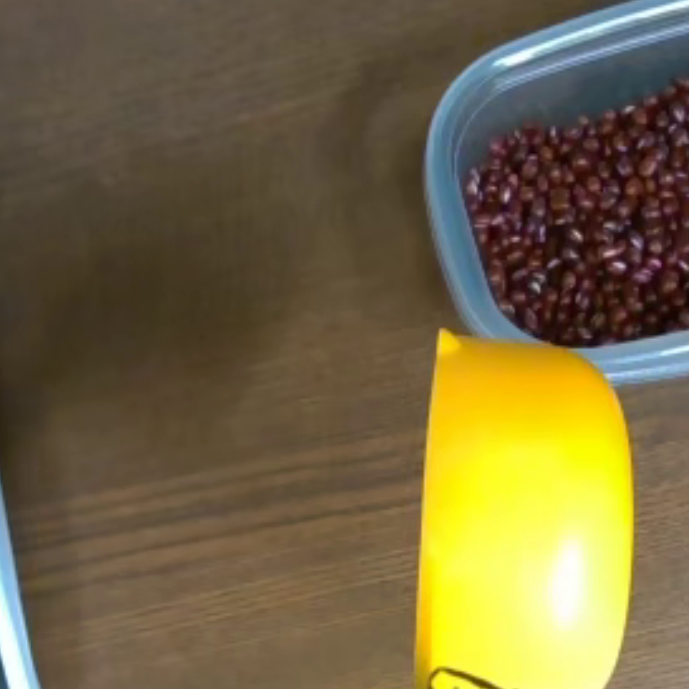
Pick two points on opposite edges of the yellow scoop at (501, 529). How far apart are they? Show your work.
Actual size ≈ 2.7 cm
Edge pixels: (422, 525), (631, 537)
Apparent size = √((631 - 422)² + (537 - 525)²) = 209 px
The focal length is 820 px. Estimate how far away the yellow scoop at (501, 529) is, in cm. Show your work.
Depth = focal length · actual size / apparent size = 820 · 2.7 / 209 = 10.6 cm
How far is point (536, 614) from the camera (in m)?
0.100
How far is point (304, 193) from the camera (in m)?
0.345
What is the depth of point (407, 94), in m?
0.349
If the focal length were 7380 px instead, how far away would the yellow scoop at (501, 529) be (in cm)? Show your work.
Depth = focal length · actual size / apparent size = 7380 · 2.7 / 209 = 95.3 cm
